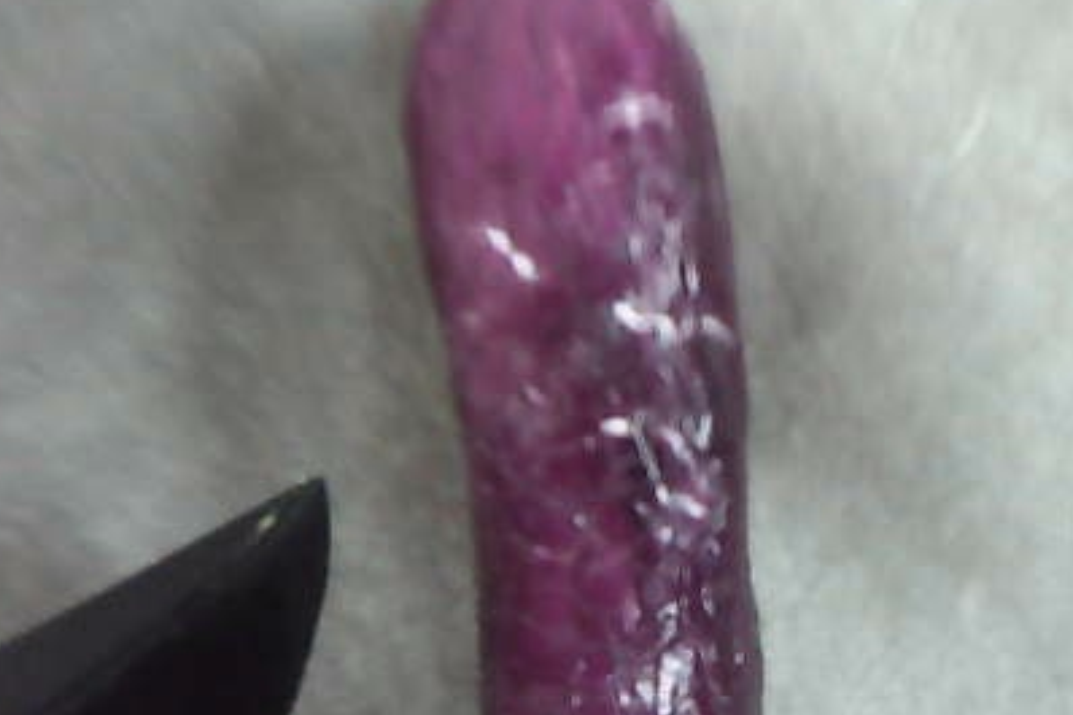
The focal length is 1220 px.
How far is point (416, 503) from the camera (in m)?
0.173
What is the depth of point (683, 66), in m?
0.159
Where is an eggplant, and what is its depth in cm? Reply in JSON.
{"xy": [610, 484], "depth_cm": 13.9}
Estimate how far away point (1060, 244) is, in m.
0.185
